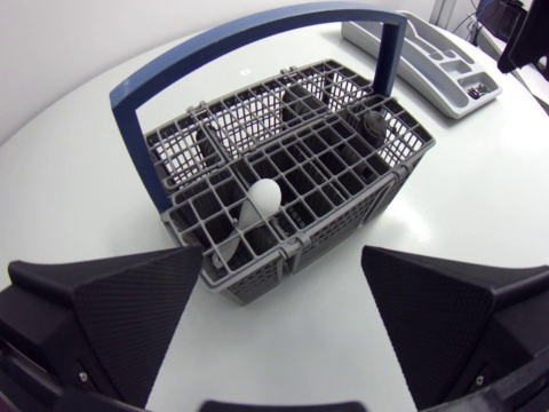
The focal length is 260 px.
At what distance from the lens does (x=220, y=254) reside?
149mm

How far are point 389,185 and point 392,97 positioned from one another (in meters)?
0.09

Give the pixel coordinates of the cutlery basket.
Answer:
(293, 172)

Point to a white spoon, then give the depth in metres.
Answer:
[262, 197], 0.161 metres

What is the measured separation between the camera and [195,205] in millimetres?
166

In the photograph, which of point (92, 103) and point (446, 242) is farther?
point (92, 103)

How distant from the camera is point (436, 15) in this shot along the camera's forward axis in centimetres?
59.8

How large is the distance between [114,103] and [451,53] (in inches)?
26.47

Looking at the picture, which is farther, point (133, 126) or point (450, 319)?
point (133, 126)

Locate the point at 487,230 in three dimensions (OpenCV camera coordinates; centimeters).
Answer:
(29.5, 4.1, 27.0)

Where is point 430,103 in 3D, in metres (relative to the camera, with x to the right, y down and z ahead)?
(0.289, -0.185, 0.389)

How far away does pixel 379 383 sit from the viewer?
20.1cm

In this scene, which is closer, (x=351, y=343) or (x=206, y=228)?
(x=206, y=228)

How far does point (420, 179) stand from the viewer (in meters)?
0.31

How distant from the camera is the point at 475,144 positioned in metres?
0.34

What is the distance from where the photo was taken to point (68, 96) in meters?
0.44

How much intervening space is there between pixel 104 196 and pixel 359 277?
343 millimetres

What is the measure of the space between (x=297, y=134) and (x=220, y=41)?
10.6cm

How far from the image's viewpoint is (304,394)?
202 mm
